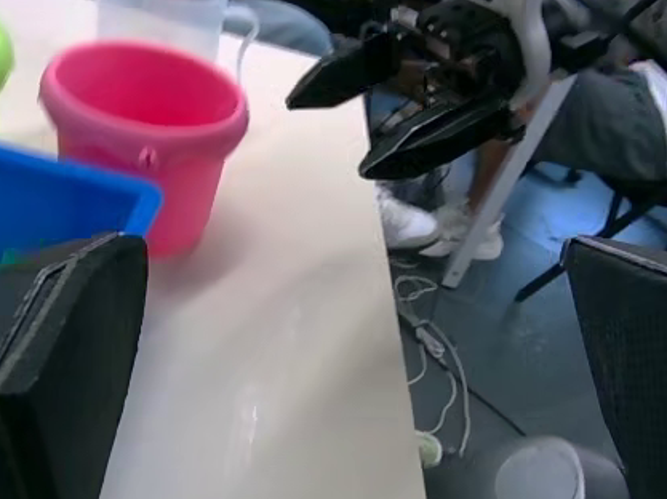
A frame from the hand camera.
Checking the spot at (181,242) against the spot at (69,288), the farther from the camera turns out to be the spot at (181,242).
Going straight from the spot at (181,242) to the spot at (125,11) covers 182 mm.
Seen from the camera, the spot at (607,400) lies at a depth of 86 mm.
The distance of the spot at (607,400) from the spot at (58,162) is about 260 mm.
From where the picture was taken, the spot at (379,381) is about 346 mm away.
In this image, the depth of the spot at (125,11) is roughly 434 mm.
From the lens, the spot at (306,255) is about 413 mm away.
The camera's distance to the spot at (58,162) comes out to 281 mm.
